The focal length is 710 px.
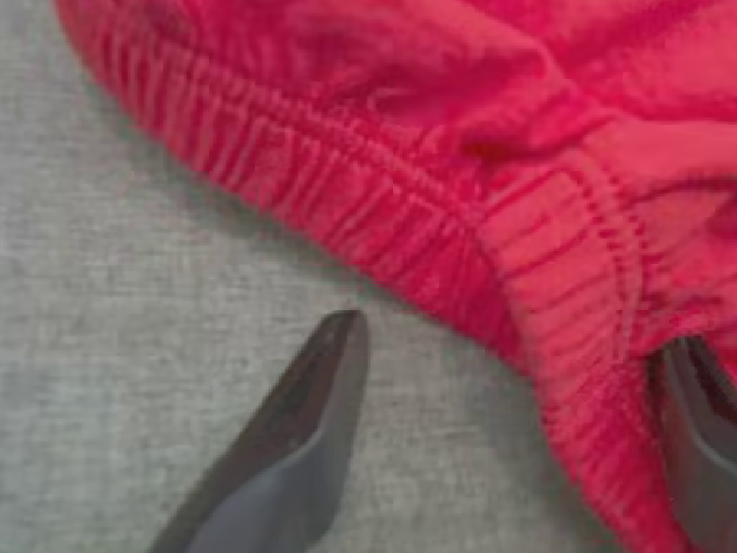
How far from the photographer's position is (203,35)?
0.10 meters

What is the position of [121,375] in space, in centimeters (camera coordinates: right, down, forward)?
(-3.2, 1.3, 9.7)

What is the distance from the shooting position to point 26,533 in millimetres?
88

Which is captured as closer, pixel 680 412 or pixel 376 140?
pixel 680 412

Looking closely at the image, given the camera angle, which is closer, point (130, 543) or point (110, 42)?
point (130, 543)

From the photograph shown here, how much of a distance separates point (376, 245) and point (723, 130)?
5.7cm

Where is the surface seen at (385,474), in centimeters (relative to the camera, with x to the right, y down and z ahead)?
(0.2, 2.7, 9.5)

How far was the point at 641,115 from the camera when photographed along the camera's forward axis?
0.11m

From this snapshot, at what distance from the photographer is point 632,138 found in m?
0.10

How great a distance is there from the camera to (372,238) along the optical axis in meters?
0.10

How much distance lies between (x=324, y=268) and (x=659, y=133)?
0.06m

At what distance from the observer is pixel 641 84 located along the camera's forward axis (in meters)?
0.11

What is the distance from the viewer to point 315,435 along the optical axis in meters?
0.08

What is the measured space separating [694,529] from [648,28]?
0.260 ft

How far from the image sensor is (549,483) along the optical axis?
97 mm

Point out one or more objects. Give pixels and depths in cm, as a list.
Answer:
- elastic waistband (557, 264): 9.6 cm

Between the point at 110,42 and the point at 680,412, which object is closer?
the point at 680,412
